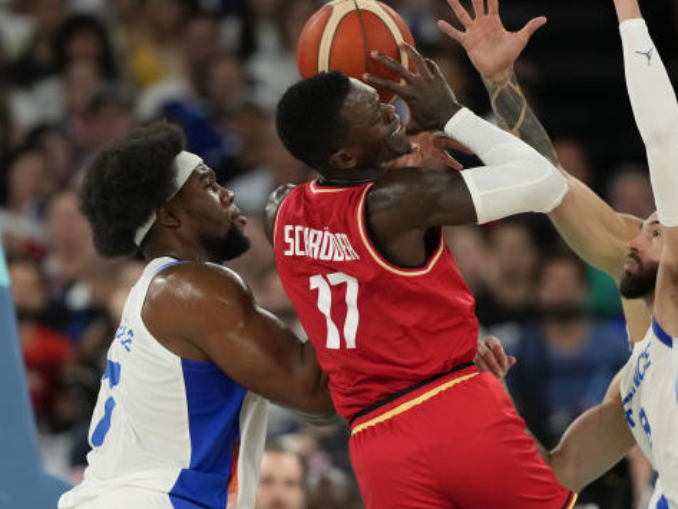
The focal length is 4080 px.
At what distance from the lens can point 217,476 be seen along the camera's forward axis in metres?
11.8

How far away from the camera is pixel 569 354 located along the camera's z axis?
2094cm

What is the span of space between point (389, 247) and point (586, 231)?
256 centimetres

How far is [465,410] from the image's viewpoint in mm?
11519

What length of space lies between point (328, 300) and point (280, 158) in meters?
12.3

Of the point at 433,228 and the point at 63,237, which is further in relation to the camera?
the point at 63,237

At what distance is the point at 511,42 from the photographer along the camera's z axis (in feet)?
42.3

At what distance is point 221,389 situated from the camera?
11759mm

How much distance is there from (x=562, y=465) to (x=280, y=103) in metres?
2.14

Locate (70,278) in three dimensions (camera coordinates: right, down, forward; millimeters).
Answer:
(-1421, 130, 21692)

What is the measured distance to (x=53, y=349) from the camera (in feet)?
67.2

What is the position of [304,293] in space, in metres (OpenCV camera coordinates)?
(-0.10, 0.11, 11.67)

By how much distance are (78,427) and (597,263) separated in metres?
5.78

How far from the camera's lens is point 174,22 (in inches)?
1004

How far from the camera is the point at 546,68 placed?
95.8ft

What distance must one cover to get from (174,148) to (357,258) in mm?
948

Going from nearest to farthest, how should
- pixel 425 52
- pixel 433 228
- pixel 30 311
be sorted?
pixel 433 228
pixel 30 311
pixel 425 52

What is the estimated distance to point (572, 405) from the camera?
67.8ft

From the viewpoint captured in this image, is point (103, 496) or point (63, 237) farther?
point (63, 237)

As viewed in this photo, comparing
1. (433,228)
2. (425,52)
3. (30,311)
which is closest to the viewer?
(433,228)

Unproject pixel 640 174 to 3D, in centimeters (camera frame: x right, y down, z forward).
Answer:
(190, -51, 2578)

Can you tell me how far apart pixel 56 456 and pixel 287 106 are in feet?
28.4

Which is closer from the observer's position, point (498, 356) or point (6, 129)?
point (498, 356)
